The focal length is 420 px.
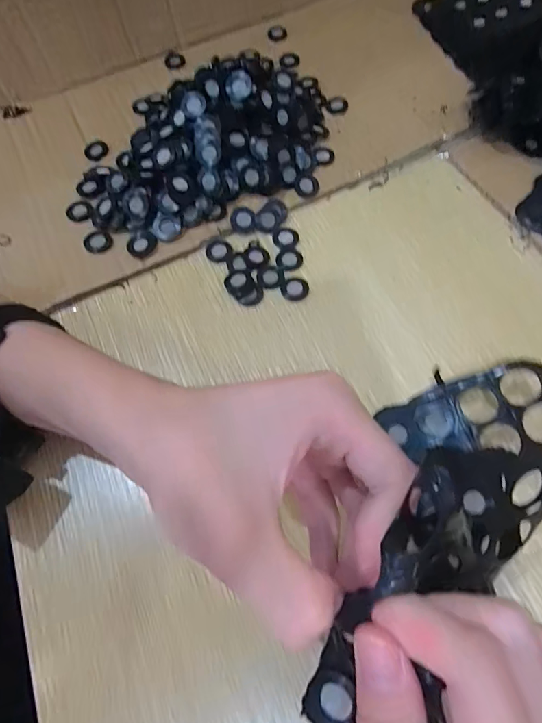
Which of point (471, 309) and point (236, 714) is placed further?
point (471, 309)

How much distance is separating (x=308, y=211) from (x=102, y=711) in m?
0.30

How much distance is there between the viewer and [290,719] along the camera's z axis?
197mm

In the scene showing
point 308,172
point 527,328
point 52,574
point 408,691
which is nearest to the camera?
point 408,691

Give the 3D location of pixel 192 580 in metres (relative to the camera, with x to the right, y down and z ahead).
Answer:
(-0.039, 0.109, 0.222)

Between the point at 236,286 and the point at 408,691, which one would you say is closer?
the point at 408,691

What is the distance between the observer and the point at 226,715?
199mm

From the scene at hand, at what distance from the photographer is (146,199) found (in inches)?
11.55

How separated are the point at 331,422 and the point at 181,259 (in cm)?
19.2

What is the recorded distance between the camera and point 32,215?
31.9cm

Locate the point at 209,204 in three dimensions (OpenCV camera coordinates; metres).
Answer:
(-0.044, -0.115, 0.300)

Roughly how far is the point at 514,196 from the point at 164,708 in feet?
1.23

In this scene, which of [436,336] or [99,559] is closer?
[99,559]

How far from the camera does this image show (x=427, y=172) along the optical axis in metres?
0.32

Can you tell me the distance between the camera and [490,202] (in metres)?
0.30

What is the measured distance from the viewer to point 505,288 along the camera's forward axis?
10.66 inches

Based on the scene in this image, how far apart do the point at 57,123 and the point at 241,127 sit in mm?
172

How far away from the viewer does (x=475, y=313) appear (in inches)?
10.43

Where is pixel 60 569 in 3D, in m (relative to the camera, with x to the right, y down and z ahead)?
(-0.104, 0.102, 0.221)

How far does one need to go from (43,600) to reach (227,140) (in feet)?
1.00

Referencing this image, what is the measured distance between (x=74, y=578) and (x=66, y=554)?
1.3 cm

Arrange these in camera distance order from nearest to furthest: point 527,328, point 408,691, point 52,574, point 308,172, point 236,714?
point 408,691, point 236,714, point 52,574, point 527,328, point 308,172

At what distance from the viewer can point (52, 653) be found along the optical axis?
20.6cm
